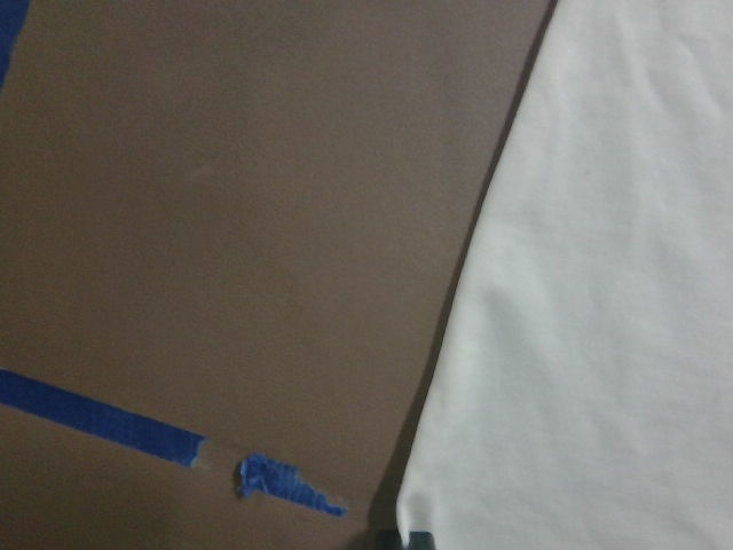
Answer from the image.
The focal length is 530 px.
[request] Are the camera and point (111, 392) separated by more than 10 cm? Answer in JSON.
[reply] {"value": true}
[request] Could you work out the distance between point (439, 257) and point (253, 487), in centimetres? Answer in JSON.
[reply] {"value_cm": 8.7}
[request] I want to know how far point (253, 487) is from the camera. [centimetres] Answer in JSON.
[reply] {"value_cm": 15.6}
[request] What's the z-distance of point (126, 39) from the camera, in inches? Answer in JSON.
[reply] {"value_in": 6.1}
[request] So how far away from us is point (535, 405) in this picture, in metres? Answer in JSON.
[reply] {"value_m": 0.156}
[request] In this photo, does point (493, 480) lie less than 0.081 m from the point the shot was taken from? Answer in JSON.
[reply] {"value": false}
